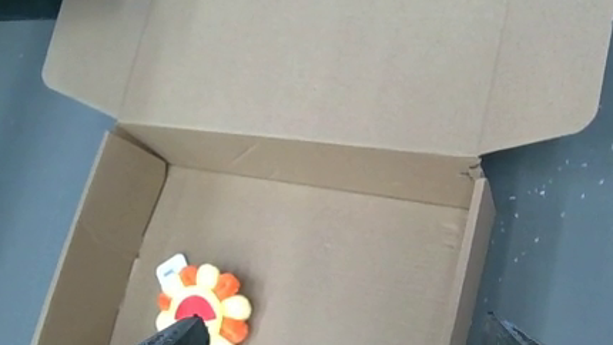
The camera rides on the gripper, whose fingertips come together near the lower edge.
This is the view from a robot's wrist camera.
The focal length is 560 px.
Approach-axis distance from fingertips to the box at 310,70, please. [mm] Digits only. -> 219
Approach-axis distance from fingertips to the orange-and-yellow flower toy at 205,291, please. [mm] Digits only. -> 135
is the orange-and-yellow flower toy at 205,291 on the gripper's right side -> No
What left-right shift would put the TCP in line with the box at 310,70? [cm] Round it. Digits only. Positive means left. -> 2
